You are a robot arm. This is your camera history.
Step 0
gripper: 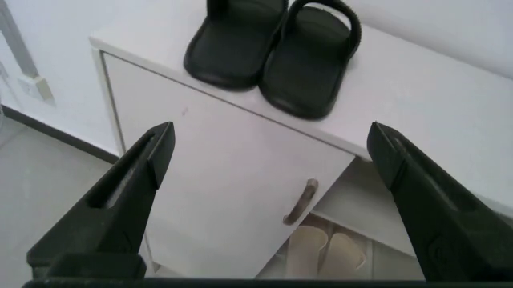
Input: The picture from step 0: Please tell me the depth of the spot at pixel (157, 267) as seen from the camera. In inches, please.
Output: Approx. 31.7 inches.
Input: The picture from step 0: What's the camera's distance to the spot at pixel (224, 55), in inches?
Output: Approx. 11.1 inches.
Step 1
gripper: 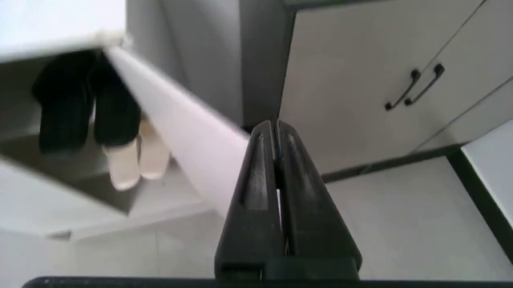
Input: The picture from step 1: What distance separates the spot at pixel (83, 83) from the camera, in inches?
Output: Approx. 18.8 inches.
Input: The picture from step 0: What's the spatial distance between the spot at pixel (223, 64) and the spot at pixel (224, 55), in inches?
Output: Approx. 0.7 inches.
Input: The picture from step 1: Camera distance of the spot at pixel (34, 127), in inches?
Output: Approx. 19.1 inches.
